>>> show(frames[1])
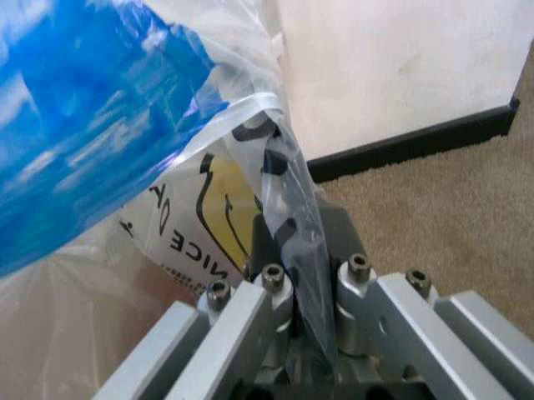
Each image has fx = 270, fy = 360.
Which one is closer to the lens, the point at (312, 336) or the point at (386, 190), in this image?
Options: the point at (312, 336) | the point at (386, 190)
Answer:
the point at (312, 336)
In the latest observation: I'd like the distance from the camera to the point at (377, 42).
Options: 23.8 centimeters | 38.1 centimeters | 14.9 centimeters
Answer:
38.1 centimeters
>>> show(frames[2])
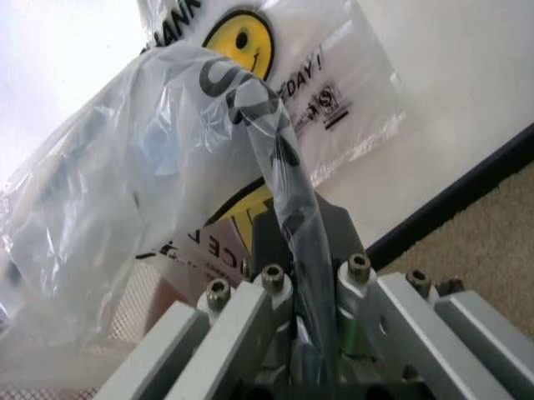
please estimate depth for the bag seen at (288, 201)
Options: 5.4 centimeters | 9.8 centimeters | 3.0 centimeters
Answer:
9.8 centimeters
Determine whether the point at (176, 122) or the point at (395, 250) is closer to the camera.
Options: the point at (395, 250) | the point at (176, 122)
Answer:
the point at (176, 122)
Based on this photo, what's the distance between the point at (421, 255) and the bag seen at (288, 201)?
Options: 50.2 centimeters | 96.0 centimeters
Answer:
50.2 centimeters
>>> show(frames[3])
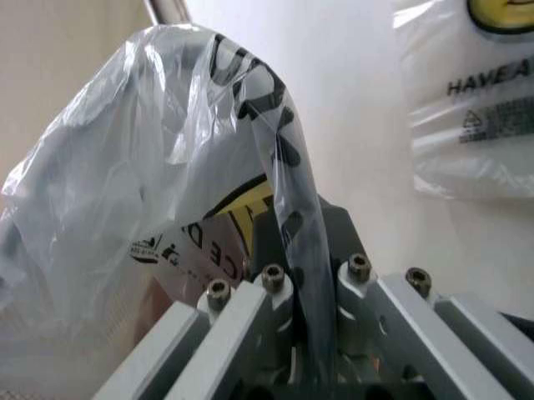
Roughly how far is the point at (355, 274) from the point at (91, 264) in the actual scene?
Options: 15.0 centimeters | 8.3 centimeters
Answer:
15.0 centimeters
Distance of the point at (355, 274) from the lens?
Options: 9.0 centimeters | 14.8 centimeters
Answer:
9.0 centimeters
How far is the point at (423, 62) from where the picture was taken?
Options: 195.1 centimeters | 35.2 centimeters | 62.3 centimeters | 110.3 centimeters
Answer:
35.2 centimeters
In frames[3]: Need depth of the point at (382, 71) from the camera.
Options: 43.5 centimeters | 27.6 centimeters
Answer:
43.5 centimeters
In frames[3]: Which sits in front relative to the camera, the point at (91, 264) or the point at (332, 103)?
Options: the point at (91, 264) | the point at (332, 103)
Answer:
the point at (91, 264)
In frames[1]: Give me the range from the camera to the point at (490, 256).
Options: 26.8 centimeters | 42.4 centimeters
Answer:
42.4 centimeters
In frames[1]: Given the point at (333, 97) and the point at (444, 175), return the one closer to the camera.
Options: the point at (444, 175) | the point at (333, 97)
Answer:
the point at (333, 97)
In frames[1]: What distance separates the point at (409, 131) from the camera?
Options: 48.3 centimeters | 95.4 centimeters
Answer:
48.3 centimeters
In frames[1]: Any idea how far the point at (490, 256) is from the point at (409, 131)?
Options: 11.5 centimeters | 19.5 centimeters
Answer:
19.5 centimeters
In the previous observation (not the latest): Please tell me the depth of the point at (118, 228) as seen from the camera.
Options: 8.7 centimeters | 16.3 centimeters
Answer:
16.3 centimeters
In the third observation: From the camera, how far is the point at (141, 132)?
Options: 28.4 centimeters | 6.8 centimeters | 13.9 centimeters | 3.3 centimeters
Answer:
13.9 centimeters
